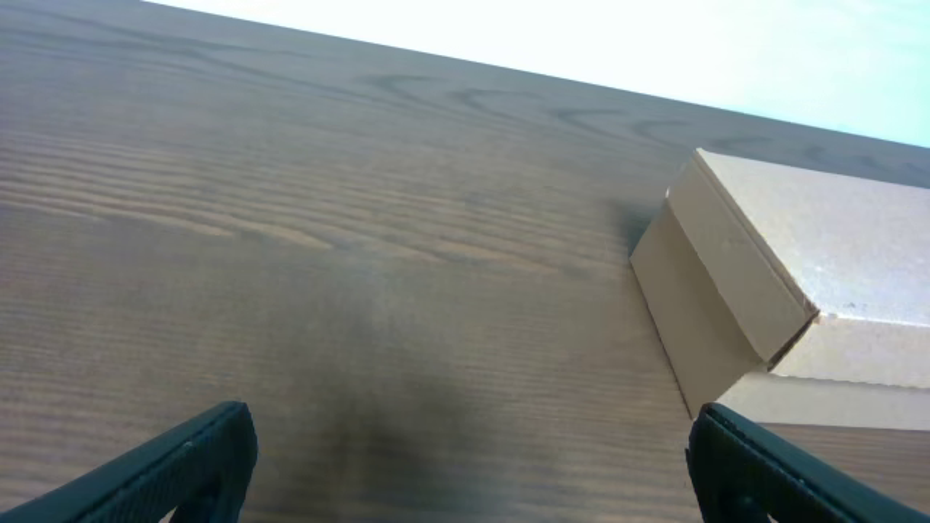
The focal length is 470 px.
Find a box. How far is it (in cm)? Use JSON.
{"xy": [779, 259], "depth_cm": 22.0}
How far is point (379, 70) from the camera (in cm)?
50.8
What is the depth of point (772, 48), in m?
0.576
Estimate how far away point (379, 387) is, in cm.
24.8
